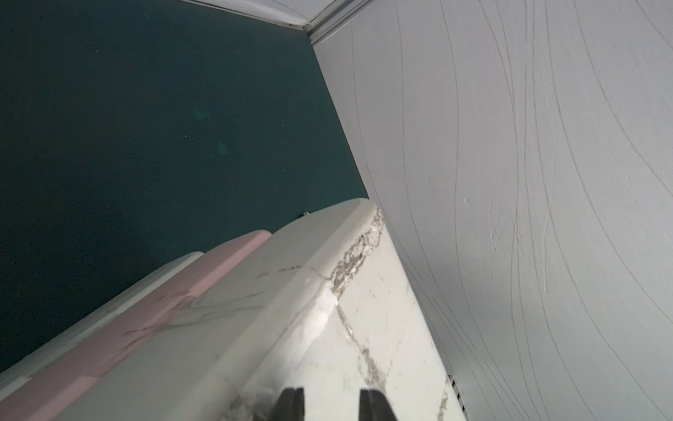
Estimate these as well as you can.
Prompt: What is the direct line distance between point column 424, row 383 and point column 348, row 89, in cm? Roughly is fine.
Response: About 60 centimeters.

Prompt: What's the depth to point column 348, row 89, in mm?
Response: About 698 millimeters.

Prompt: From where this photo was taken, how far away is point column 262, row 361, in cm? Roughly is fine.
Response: About 10 centimeters.

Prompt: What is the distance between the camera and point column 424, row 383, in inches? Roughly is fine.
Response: About 7 inches.

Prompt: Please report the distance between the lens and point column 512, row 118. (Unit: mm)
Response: About 555 millimeters.

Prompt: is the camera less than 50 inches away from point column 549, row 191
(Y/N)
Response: Y.

